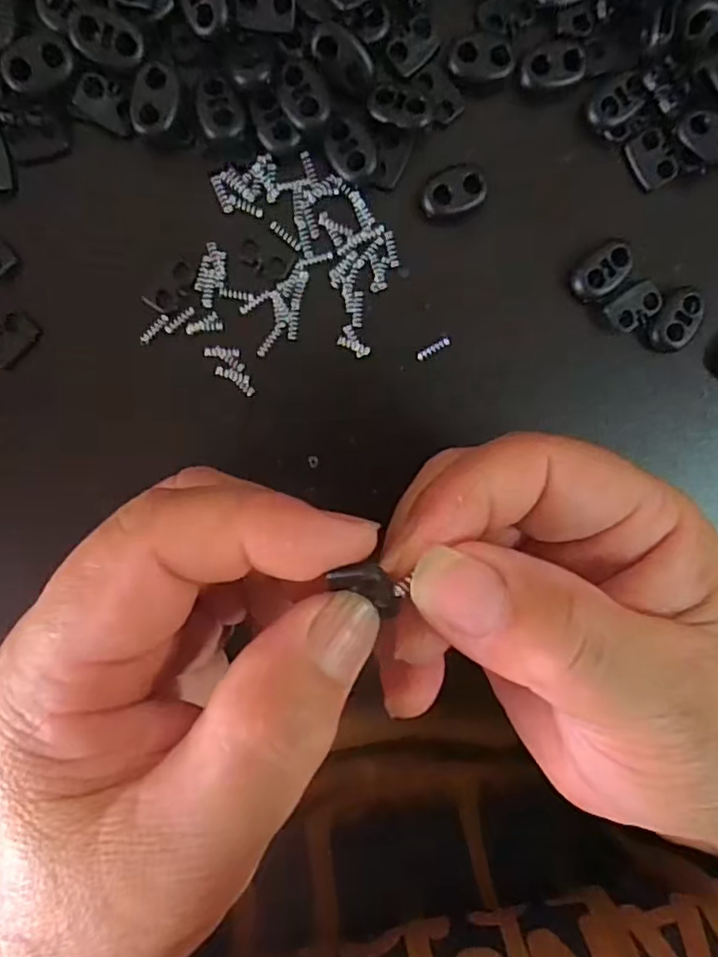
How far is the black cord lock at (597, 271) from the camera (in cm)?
20.6
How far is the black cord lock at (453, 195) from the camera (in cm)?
20.2
